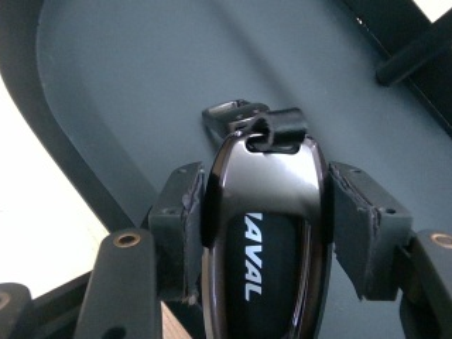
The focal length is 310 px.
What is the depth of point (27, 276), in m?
0.135
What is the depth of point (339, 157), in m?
0.150
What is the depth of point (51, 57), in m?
0.147
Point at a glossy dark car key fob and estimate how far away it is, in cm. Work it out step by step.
Position in the image: (266, 222)
Endpoints: (204, 223), (329, 223)
Size in the image = 329 - 204 = 125 px
True size ≈ 3.5 cm
Depth = focal length × true size / size in the image = 310 × 3.5 / 125 = 8.7 cm
